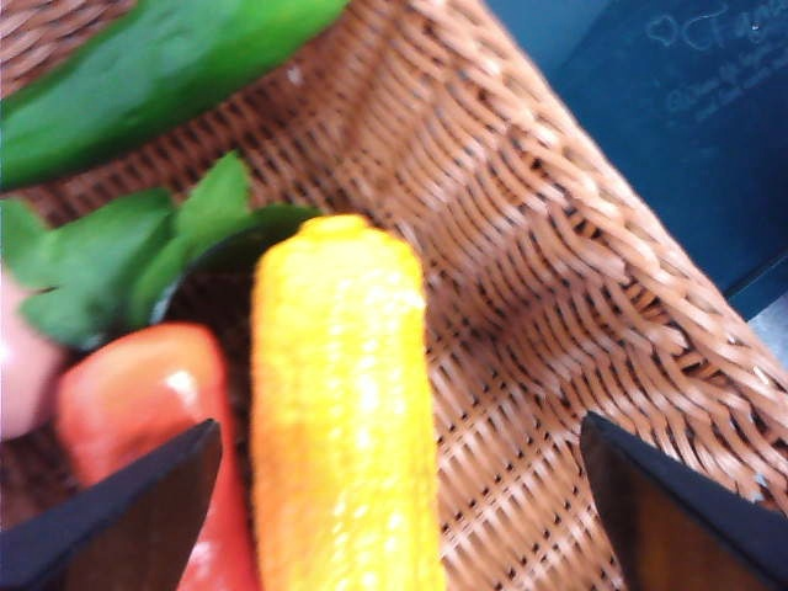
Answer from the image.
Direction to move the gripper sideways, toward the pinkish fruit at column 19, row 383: left.
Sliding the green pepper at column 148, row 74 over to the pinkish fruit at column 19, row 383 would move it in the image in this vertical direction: down.
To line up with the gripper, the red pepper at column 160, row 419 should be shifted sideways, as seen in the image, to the right.
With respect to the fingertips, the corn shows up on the left side of the frame.
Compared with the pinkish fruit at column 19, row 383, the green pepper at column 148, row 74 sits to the right in the photo.
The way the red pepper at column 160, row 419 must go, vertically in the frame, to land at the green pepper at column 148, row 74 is up.
